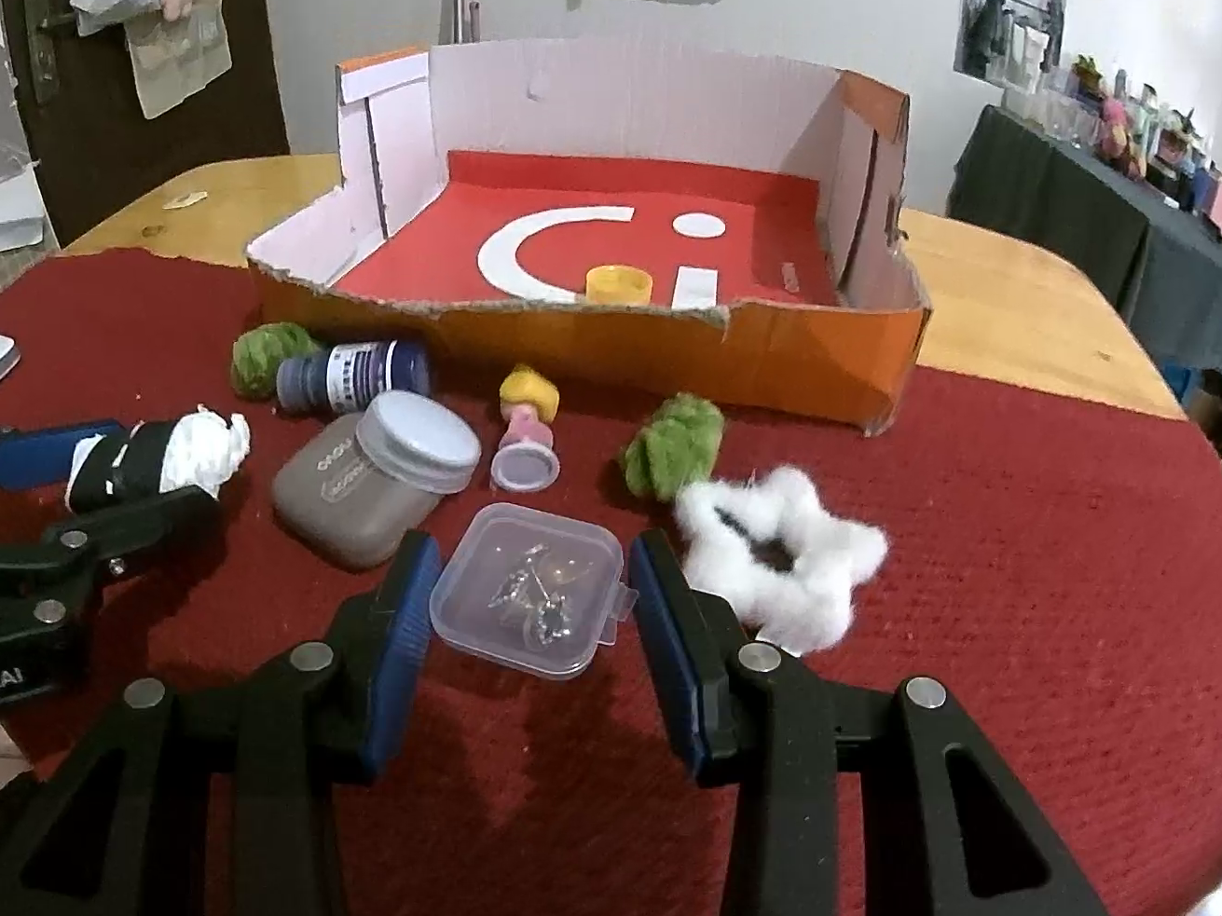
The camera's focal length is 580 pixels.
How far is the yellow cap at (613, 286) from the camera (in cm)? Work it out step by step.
True size ≈ 3.1 cm
Edge pixels: (585, 286), (652, 286)
Size in the image = 652 - 585 = 67 px
Depth = focal length · true size / size in the image = 580 · 3.1 / 67 = 26.8 cm
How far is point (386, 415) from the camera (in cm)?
16.9
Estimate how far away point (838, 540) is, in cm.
14.0
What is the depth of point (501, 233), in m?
0.330
